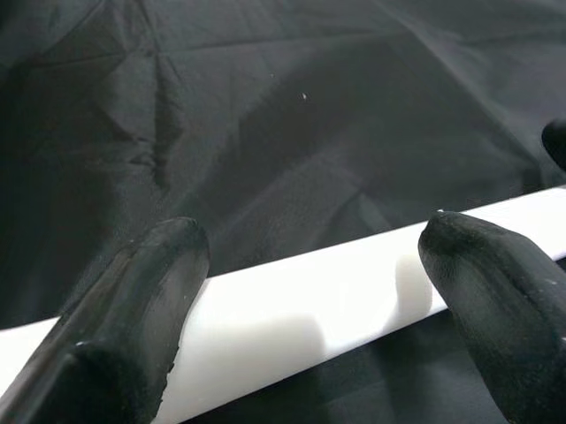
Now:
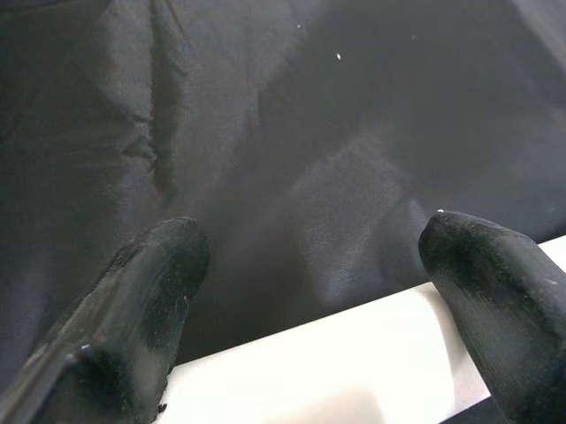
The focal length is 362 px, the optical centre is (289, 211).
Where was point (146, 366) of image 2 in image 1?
on the gripper
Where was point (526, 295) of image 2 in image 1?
on the gripper
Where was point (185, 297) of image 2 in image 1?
on the gripper
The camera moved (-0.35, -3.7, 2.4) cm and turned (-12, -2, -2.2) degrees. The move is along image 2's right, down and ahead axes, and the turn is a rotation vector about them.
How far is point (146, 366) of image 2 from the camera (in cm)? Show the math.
Match in image 1: it moves with the camera, so can't triangulate
Depth by eye ≈ 6.4 cm
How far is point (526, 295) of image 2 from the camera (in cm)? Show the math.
Match in image 1: it moves with the camera, so can't triangulate
Depth by eye ≈ 6.1 cm
